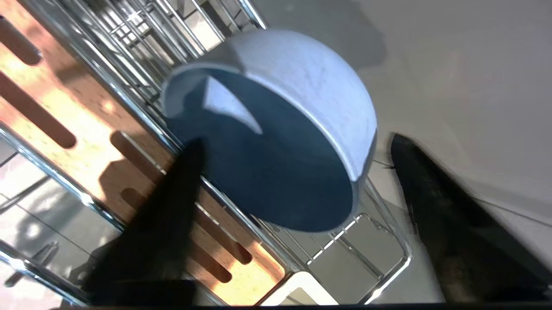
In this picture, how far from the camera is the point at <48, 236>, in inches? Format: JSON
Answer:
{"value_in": 25.4}
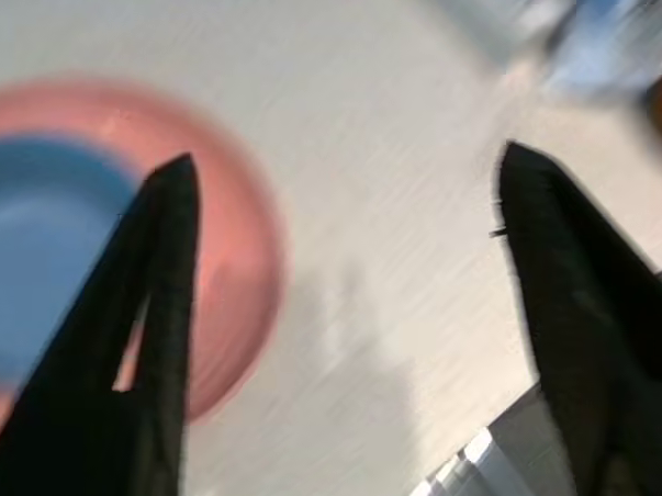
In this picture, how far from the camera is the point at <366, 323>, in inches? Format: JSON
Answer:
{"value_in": 14.9}
